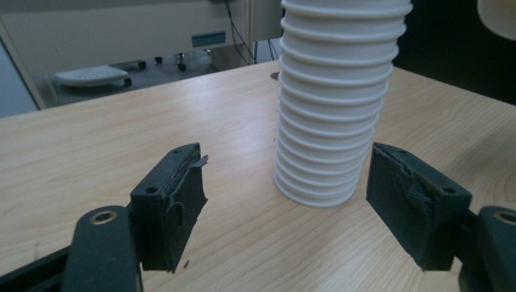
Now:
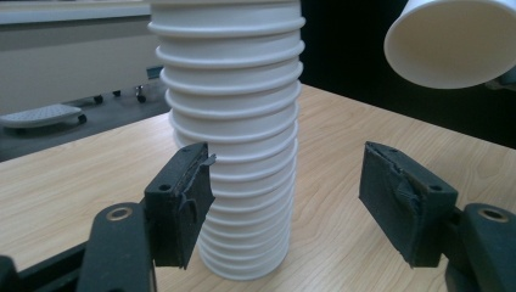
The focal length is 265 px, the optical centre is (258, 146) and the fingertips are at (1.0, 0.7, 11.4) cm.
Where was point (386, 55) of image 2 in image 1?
[481, 17]
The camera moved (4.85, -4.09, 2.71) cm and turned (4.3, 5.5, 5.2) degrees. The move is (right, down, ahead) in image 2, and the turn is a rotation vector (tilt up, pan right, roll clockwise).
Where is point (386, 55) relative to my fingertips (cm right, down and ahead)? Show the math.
In image 1: (481, 17)
Lens distortion: small
With the camera's turn undone = (481, 17) rotated by (-4.3, -5.5, -5.2) degrees = (424, 32)
Disparity in x = 424 - 386 = 38 px
Pixels from centre = 424 - 258 = 166 px
Depth = (focal length · move right - pixels from centre · move ahead) / disparity = (265 · 4.85 - 166 · 2.71) / 38 = (1285.25 - 449.86) / 38 = 835.39 / 38 = 22.0 cm
Right of the camera = (x - centre x) · depth / focal length = (386 - 258) · 22.0 / 265 = 10.6 cm
Down from the camera = (y - centre y) · depth / focal length = (55 - 146) · 22.0 / 265 = -7.6 cm
From the fingertips = (right, down, depth) - fingertips = (10.6, -7.6, 22.0) - (1.0, 0.7, 11.4) = (9.6, -8.3, 10.6) cm
Between the fingers? no
